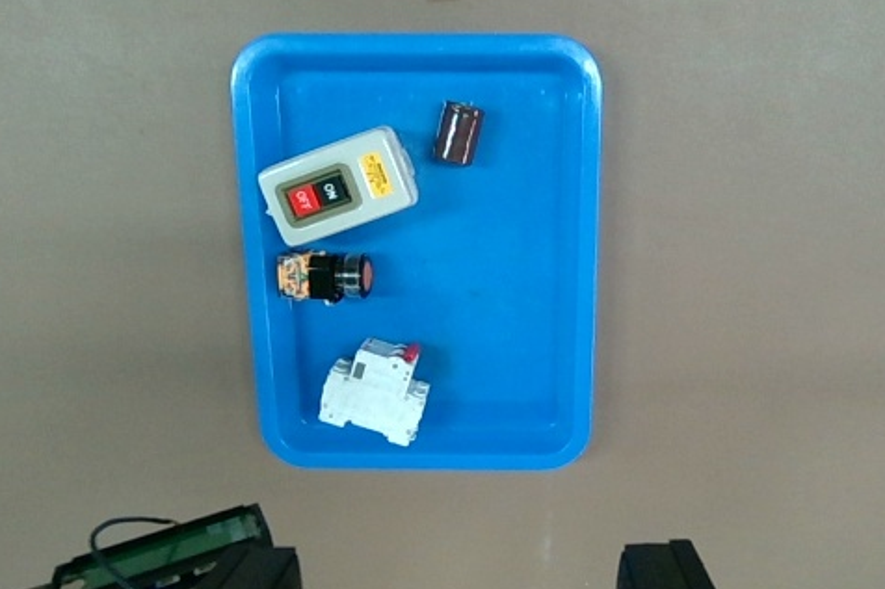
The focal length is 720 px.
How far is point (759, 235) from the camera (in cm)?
56.5
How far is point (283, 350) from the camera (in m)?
0.570
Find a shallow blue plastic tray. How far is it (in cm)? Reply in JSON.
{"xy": [486, 266], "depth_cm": 57.1}
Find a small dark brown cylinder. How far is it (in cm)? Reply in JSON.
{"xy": [460, 125], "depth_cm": 51.9}
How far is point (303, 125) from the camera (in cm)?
54.3
